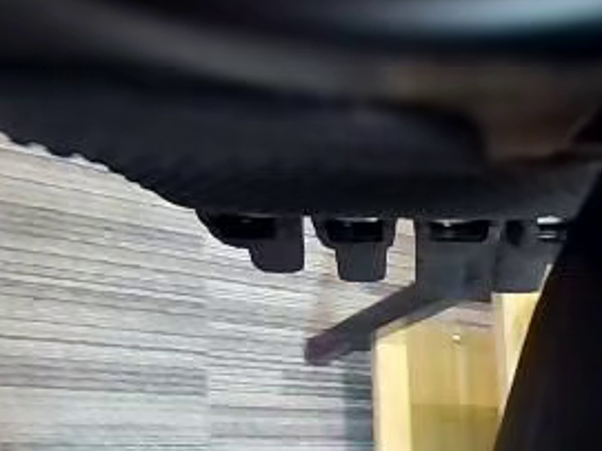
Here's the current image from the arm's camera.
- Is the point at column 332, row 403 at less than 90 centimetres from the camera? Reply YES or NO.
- YES.
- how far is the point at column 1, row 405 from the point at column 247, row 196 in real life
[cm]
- Close to 52.9 centimetres.
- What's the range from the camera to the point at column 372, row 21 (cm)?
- Depth: 4.9 centimetres.
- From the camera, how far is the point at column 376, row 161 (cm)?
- About 6.2 centimetres from the camera.
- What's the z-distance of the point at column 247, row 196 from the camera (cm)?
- The depth is 7.9 centimetres.
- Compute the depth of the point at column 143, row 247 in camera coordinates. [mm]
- Roughly 618 millimetres.
